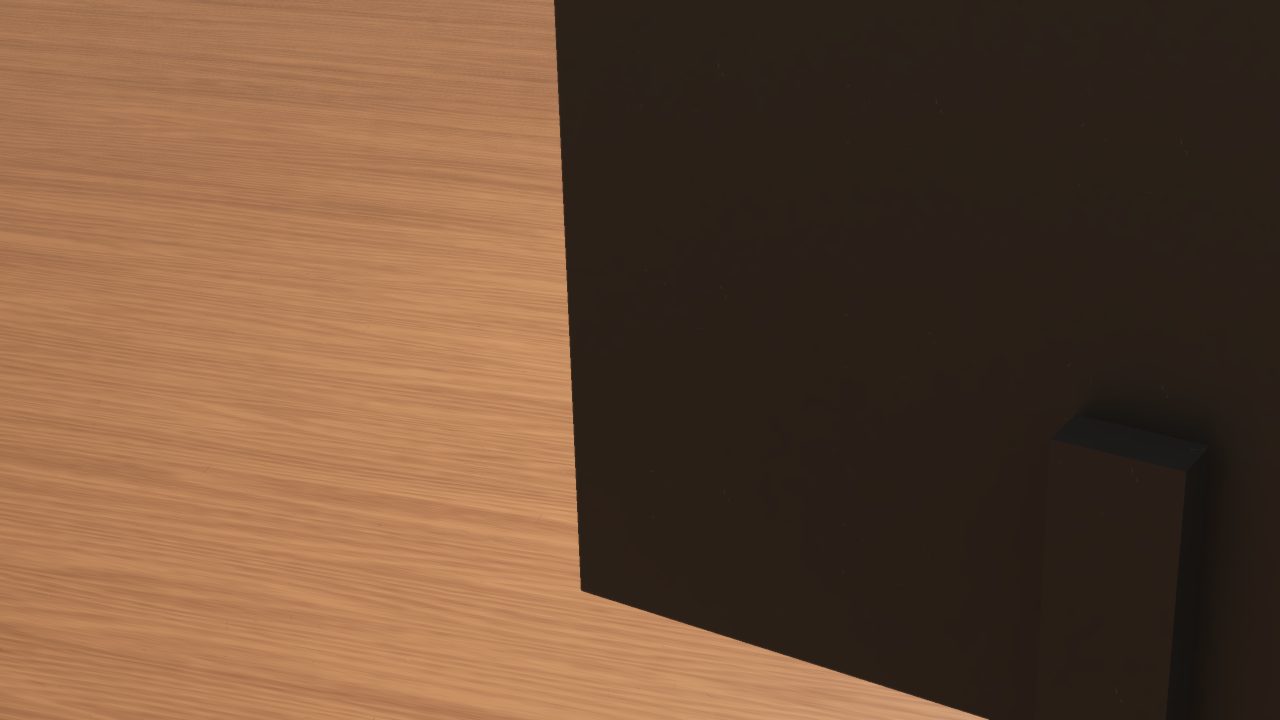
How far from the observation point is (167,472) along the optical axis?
4.845 feet

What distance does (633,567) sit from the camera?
1.055 metres

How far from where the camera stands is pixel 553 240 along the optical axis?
183.3 centimetres

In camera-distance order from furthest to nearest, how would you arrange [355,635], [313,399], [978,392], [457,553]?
[313,399], [457,553], [355,635], [978,392]

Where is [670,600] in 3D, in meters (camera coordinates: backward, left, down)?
(-1.050, -0.014, 0.112)

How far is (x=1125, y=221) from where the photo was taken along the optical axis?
847 millimetres

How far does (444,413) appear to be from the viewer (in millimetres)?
1546

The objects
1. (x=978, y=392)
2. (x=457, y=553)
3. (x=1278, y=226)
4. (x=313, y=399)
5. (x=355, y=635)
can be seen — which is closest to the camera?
(x=1278, y=226)

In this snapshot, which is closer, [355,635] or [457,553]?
[355,635]

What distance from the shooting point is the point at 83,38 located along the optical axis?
2.403m

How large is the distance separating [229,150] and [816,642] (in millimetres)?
1187

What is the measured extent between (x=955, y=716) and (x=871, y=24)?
45.7 centimetres

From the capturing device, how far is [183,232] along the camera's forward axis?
6.144 ft

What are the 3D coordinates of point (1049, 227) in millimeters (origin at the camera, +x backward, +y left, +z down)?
(-866, -158, -51)

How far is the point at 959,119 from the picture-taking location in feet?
2.856

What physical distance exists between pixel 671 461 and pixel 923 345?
0.151 metres

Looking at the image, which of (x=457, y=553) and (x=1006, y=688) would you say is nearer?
(x=1006, y=688)

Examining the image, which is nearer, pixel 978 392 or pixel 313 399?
pixel 978 392

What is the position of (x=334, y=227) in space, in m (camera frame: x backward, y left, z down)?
(-1.873, 0.255, -0.111)

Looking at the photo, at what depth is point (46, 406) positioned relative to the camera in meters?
1.574

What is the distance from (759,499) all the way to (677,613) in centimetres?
8.5

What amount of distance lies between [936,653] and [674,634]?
32.3 cm

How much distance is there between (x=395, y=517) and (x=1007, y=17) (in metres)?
0.678
